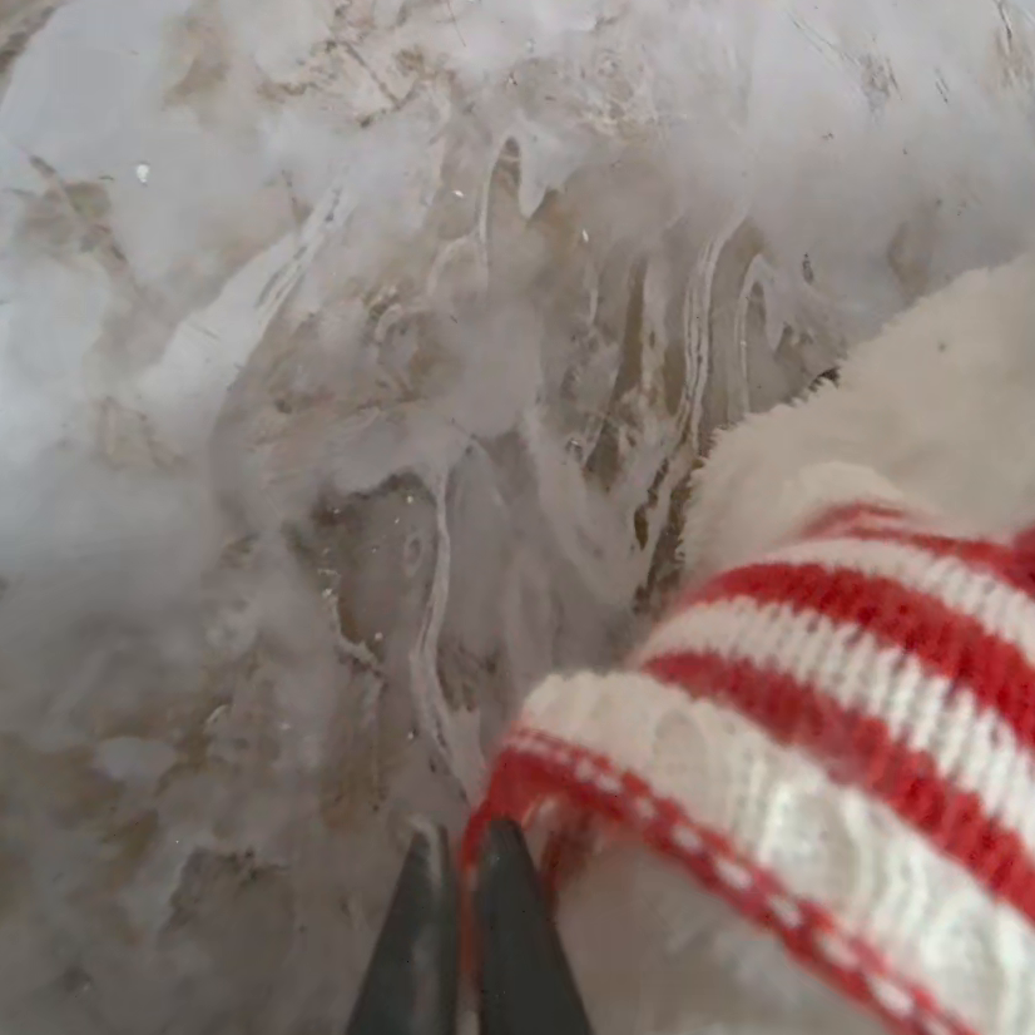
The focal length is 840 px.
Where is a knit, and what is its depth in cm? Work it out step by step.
Pixel: (977, 758)
Edges: (891, 1029), (982, 536)
Size in pixels = sqrt((982 - 891)^2 + (1029 - 536)^2) = 501 px
Actual size ≈ 4.8 cm
Distance = focal length * actual size / size in pixels = 840 * 4.8 / 501 = 8.0 cm
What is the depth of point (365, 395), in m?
0.184
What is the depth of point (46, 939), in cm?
13.2
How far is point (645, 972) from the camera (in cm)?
7.7
